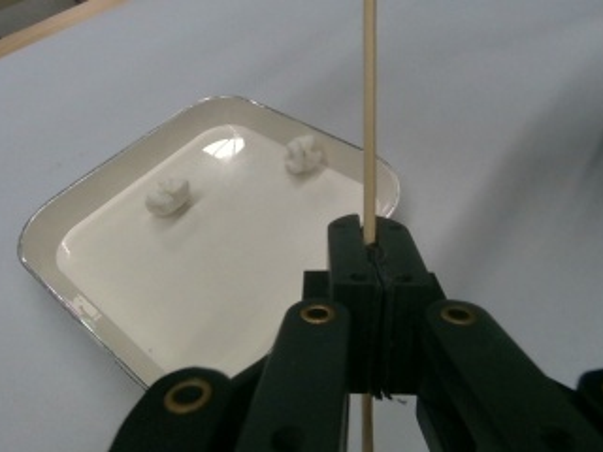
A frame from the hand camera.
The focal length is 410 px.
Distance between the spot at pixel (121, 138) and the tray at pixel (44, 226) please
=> 8.6 centimeters.
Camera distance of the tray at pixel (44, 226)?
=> 21.2 centimeters.
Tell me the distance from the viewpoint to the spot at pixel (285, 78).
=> 30.0 centimeters.
